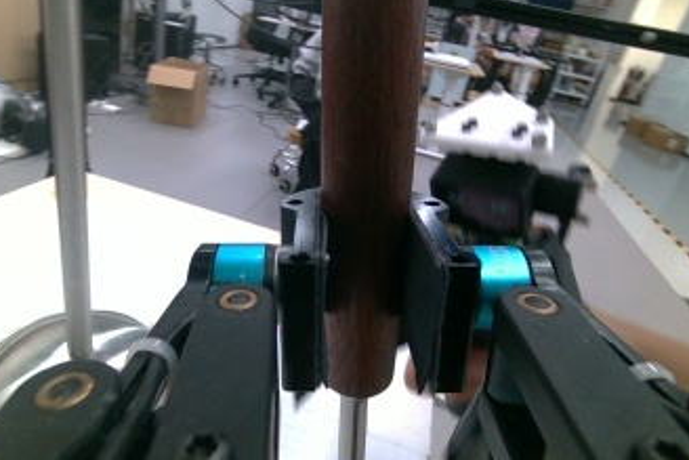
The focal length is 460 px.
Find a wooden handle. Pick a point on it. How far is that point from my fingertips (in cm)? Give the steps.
Where the fingertips would meet: pixel (354, 237), depth ≈ 11.4 cm
Wooden handle: pixel (379, 173), depth ≈ 7.8 cm
Forward = object depth - fingertip depth = 7.8 - 11.4 = -3.6 cm
Right of the fingertips ≈ 0.1 cm
Down from the fingertips ≈ -1.3 cm
Straight-line distance = √(forward² + right² + down²) = √((-3.6)² + 0.1² + (-1.3)²) = 3.8 cm
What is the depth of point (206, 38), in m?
3.900
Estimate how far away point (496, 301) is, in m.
0.070
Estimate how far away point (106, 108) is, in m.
3.116
